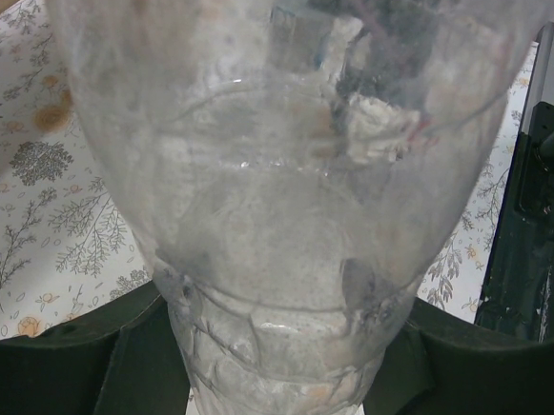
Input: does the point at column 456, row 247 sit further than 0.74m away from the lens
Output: no
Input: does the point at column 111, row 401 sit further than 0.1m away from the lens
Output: no
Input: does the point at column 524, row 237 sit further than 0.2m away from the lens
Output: yes
